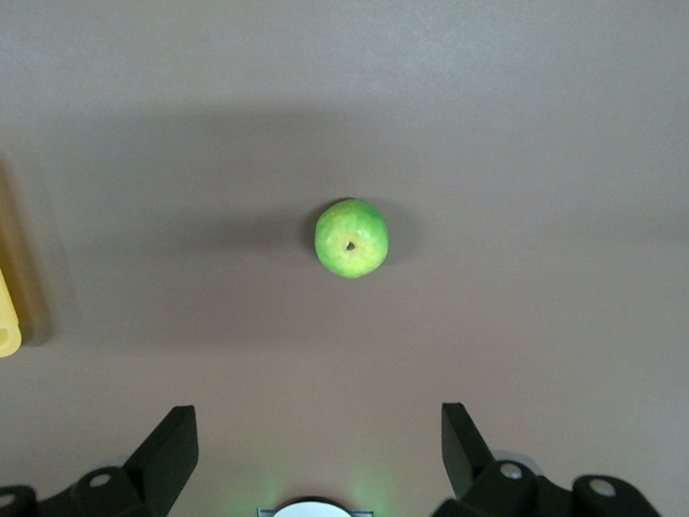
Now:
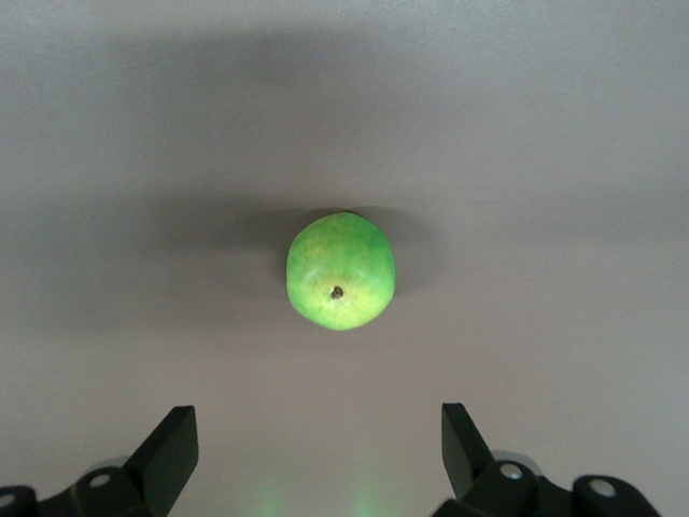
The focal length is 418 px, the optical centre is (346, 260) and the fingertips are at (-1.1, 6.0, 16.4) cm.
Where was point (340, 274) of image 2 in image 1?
[353, 232]
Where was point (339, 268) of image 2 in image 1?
[353, 229]
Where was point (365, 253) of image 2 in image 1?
[369, 220]
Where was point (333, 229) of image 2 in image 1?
[348, 206]
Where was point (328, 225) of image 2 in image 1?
[345, 204]
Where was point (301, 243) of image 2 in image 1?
[327, 215]
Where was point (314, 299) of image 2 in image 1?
[336, 251]
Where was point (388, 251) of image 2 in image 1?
[384, 222]
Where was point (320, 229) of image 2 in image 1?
[339, 206]
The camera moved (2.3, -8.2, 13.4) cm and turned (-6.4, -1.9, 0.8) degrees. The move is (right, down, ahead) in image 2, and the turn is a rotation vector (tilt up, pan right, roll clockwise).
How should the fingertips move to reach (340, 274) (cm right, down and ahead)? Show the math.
Match in image 1: (353, 232)
Lens distortion: small
With the camera's turn undone = (353, 232) rotated by (6.4, 1.9, -0.8) degrees = (366, 184)
Disparity in y = 184 - 274 = -90 px
Pixels from centre = 184 - 260 = -76 px
Depth = (focal length * move down - pixels from centre * move ahead) / disparity = (418 * (-8.2) - (-76) * 13.4) / (-90) = (-3427.6 - (-1018.4)) / (-90) = -2409.2 / (-90) = 26.8 cm
Right of the camera = (x - centre x) * depth / focal length = (340 - 346) * 26.8 / 418 = -0.4 cm
Down from the camera = (y - centre y) * depth / focal length = (274 - 260) * 26.8 / 418 = 0.9 cm
Offset = (right, down, depth) - fingertips = (-0.4, 0.9, 26.8) - (-1.1, 6.0, 16.4) = (0.7, -5.1, 10.4) cm
Is that point where the fingertips would close? no
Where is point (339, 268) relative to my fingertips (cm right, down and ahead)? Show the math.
Match in image 1: (353, 229)
Lens distortion: small
With the camera's turn undone = (353, 229) rotated by (6.4, 1.9, -0.8) degrees = (366, 181)
Disparity in y = 181 - 268 = -87 px
Pixels from centre = 181 - 260 = -79 px
Depth = (focal length * move down - pixels from centre * move ahead) / disparity = (418 * (-8.2) - (-79) * 13.4) / (-87) = (-3427.6 - (-1058.6)) / (-87) = -2369 / (-87) = 27.2 cm
Right of the camera = (x - centre x) * depth / focal length = (339 - 346) * 27.2 / 418 = -0.5 cm
Down from the camera = (y - centre y) * depth / focal length = (268 - 260) * 27.2 / 418 = 0.5 cm
Offset = (right, down, depth) - fingertips = (-0.5, 0.5, 27.2) - (-1.1, 6.0, 16.4) = (0.6, -5.5, 10.8) cm
Is that point where the fingertips would close? no
